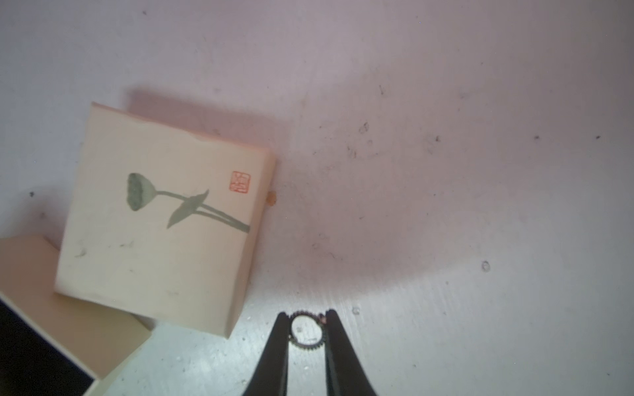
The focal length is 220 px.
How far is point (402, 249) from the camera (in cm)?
13.2
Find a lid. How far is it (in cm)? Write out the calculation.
Location: (160, 220)
Opposite edges: (139, 315), (189, 131)
Span in the image = √((189 - 139)² + (315 - 131)²) = 191 px
True span ≈ 8.6 cm
Depth = focal length × true span / span in the image = 220 × 8.6 / 191 = 9.9 cm
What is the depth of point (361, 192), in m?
0.131
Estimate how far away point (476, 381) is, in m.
0.134
